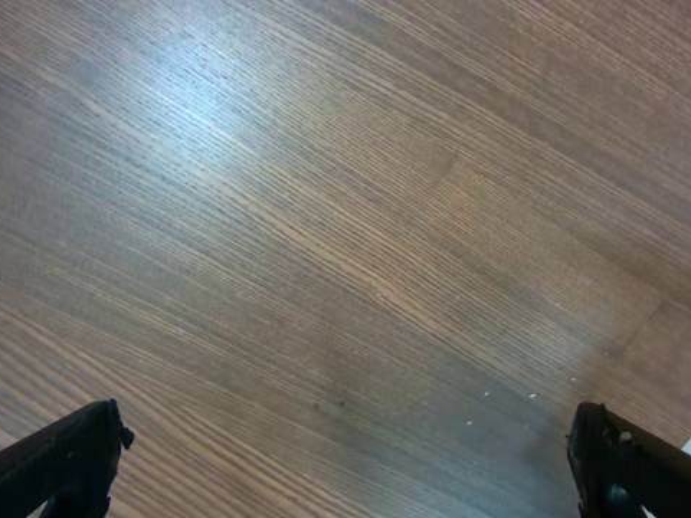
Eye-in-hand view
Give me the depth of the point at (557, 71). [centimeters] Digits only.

27.9

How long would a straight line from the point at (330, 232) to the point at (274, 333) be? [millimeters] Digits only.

71

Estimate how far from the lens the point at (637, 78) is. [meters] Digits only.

0.282

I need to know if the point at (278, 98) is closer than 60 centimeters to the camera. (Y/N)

Y

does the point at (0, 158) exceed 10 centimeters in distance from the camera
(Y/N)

Y

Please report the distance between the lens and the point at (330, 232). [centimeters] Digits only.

28.3

